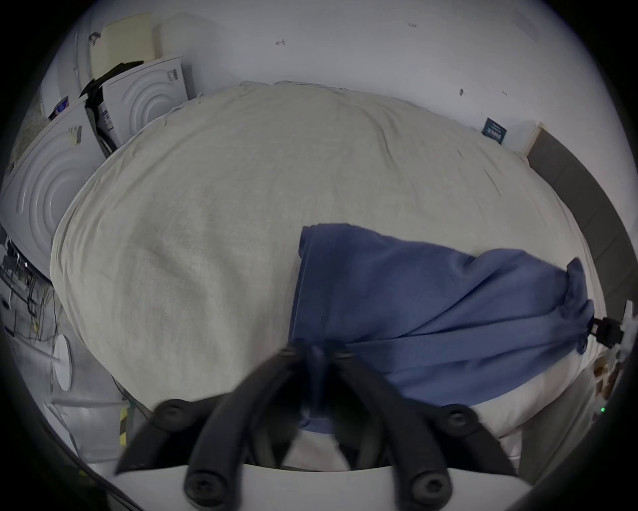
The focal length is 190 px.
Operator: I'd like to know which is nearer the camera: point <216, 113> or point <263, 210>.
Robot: point <263, 210>
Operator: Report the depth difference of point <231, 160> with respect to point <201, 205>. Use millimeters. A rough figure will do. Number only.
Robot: 46
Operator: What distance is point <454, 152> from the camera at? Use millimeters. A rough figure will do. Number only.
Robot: 312
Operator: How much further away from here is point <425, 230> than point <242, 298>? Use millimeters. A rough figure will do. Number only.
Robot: 46
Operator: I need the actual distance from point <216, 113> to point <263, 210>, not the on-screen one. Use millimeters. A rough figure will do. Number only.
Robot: 440
